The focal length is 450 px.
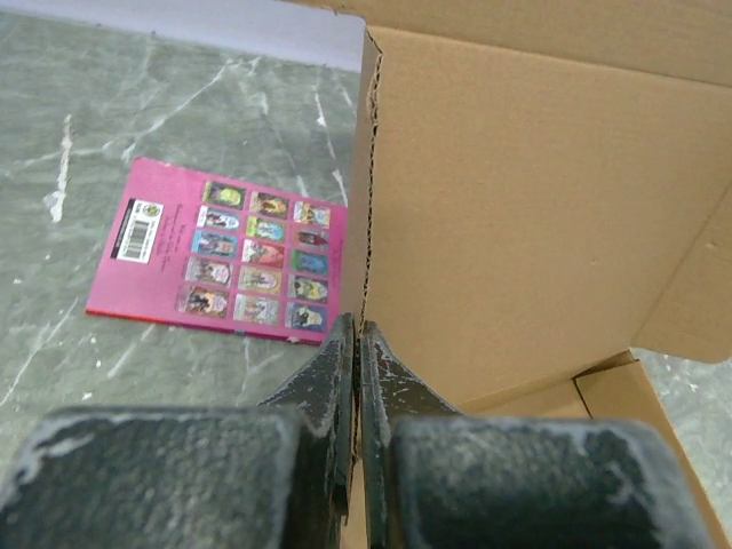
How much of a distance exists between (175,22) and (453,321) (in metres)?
0.42

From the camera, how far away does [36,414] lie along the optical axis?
24.5 centimetres

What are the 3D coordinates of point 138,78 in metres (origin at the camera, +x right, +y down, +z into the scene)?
(-0.202, -0.178, 0.397)

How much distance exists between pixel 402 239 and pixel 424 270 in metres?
0.02

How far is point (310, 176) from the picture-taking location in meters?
0.41

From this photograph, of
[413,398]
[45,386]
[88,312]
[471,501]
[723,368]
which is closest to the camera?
[471,501]

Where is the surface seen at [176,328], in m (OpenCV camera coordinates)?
(-0.126, 0.034, 0.298)

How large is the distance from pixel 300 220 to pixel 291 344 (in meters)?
0.11

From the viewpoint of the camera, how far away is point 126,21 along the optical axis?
1.404ft

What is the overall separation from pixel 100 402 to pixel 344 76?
1.374 ft

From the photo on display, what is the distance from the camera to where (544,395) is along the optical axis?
0.38 m

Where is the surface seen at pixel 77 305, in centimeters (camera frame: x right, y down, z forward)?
(-18.3, 1.8, 28.2)

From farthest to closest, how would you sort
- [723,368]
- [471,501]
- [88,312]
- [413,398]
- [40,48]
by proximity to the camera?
[723,368] → [40,48] → [88,312] → [413,398] → [471,501]

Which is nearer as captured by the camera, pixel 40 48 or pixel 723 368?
pixel 40 48

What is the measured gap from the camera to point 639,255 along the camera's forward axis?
0.28m

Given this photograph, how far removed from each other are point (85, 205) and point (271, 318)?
15.7cm

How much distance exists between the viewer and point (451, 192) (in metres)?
0.19

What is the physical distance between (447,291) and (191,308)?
0.594 ft

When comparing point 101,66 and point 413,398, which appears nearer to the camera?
point 413,398

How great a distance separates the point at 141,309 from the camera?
0.29 m

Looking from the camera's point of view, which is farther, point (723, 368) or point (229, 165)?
point (723, 368)

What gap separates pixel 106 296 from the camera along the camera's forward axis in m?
0.29

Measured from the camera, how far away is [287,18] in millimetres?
472
